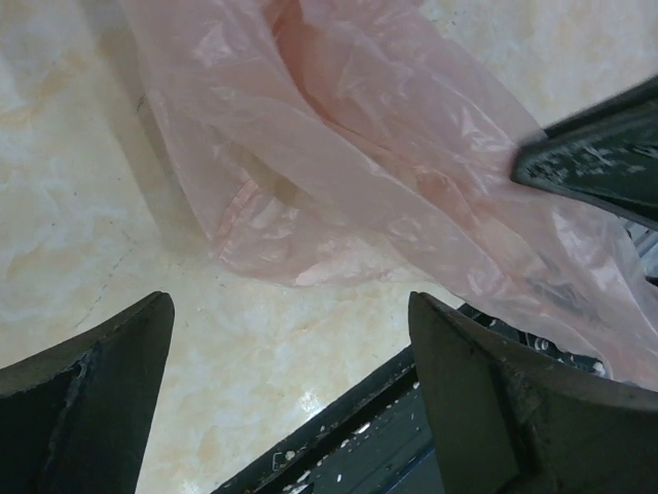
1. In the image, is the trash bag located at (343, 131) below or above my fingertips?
In the image, the trash bag located at (343, 131) is above the fingertips.
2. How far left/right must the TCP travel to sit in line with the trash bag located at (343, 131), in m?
0.021 m to the right, more or less.
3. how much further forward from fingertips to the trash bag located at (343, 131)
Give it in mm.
62 mm or so.
